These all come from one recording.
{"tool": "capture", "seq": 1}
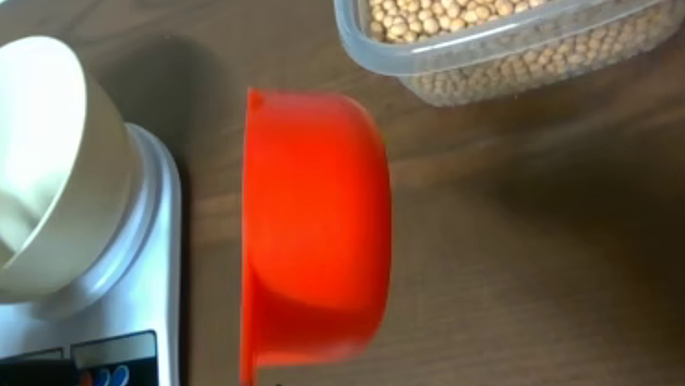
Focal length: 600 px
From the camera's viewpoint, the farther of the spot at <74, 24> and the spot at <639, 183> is the spot at <74, 24>.
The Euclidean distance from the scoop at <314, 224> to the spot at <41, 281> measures 10.2 inches.
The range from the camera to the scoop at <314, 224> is 3.7 inches.
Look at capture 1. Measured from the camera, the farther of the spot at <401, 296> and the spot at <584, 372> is the spot at <401, 296>.
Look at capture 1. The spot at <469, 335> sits 11.0 inches from the camera.
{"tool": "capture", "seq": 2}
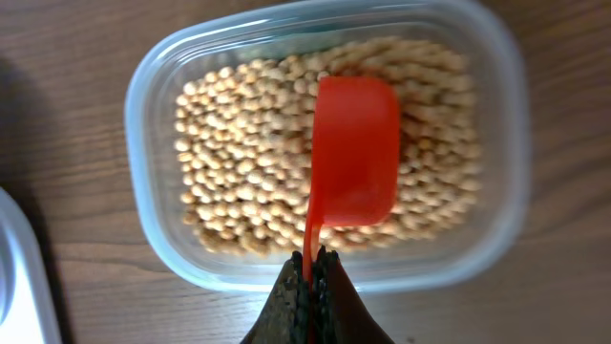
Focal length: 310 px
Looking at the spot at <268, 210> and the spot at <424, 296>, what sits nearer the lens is the spot at <268, 210>.
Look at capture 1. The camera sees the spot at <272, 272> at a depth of 3.6 inches.
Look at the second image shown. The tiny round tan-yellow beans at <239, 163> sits 5.9 inches from the camera.
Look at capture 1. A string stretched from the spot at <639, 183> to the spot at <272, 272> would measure 9.2 inches.
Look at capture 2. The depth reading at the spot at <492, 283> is 7.5 inches.
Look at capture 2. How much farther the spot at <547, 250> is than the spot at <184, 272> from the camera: 1.9 inches.
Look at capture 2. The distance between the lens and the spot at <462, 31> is 4.8 inches.
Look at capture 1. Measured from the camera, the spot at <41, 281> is 11.7 inches away.
